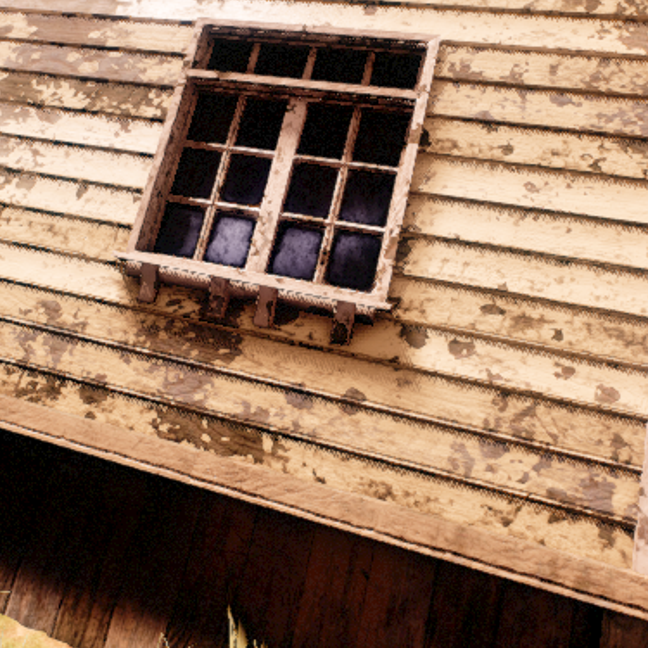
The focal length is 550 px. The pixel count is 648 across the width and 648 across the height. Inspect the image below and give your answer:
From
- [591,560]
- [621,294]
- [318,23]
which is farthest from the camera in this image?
[318,23]

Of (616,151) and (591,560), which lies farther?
(616,151)

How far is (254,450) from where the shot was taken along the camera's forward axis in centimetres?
268

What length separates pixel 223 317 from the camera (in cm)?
279

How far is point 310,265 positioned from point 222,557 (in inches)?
423

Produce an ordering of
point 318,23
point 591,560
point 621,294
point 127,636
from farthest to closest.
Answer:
point 318,23
point 127,636
point 621,294
point 591,560

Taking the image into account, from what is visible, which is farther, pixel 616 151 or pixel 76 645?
pixel 76 645

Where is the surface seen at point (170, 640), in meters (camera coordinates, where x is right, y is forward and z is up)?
(-0.73, 2.73, -1.47)

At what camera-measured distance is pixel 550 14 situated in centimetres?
274

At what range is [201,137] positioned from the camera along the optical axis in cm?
318

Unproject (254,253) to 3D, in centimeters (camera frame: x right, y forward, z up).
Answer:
(-37, 287, 38)

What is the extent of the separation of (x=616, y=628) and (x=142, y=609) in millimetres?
2077

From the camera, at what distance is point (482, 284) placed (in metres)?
2.60

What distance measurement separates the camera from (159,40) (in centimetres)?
313

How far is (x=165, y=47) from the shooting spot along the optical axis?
311 centimetres

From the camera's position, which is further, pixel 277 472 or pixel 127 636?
pixel 127 636

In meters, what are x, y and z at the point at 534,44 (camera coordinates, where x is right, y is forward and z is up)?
(1.07, 2.72, 1.44)

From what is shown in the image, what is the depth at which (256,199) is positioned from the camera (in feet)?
37.6

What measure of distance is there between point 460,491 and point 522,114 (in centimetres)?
181

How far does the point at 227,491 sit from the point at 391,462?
0.75m

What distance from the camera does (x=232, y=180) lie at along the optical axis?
10603 mm

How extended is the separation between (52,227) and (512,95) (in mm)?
2588

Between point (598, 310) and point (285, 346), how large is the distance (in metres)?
1.44
